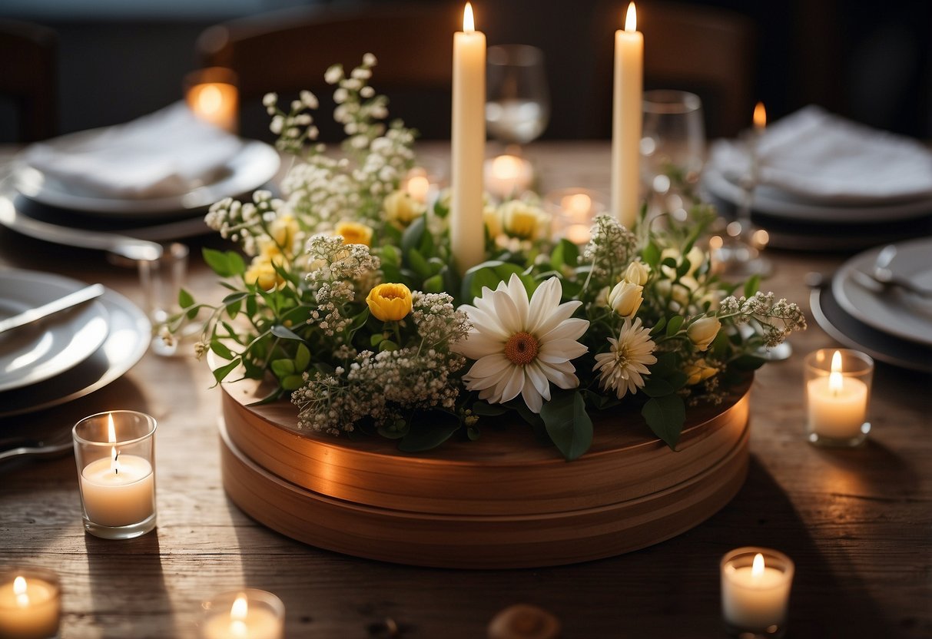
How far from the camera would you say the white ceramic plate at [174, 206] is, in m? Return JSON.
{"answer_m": 1.48}

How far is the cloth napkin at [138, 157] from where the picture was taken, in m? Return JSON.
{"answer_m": 1.60}

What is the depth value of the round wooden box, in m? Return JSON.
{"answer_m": 1.00}

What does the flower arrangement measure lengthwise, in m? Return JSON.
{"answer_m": 0.38}

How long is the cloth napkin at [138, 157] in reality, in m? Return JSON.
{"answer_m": 0.21}

